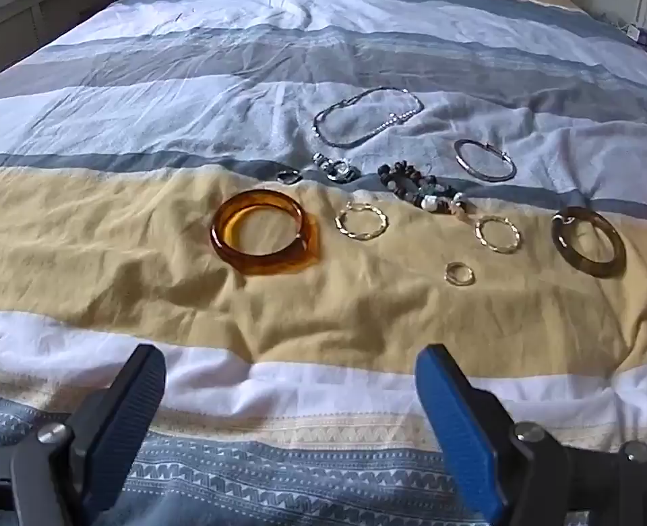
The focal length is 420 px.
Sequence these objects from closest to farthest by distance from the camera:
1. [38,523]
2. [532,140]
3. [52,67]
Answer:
[38,523], [532,140], [52,67]

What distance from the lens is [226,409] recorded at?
0.216m

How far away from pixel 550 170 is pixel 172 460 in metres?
0.423

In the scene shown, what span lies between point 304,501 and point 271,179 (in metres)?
0.268

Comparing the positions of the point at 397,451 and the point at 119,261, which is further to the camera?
the point at 119,261

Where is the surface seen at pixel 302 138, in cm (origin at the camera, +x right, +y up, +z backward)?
(-2.0, 12.5, -40.3)

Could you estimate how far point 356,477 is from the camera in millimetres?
181

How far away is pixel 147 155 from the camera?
375 mm

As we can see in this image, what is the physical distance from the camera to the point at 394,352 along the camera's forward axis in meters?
0.251

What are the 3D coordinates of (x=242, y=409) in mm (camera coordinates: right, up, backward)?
(-43, -82, -217)

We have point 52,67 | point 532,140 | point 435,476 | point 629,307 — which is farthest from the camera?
point 52,67

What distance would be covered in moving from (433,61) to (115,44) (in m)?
0.592

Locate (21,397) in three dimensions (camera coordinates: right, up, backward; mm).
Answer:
(-191, -90, -204)

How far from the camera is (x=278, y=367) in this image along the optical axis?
0.795ft

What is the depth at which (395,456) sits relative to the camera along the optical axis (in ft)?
0.614

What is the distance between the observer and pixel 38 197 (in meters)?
0.333

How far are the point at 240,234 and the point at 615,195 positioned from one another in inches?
15.42

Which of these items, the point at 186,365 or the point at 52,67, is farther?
the point at 52,67

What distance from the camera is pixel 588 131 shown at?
0.451m

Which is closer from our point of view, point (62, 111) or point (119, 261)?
point (119, 261)

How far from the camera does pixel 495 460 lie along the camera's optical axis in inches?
2.71

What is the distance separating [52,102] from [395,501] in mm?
618

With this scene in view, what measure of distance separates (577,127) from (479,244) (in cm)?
30.7
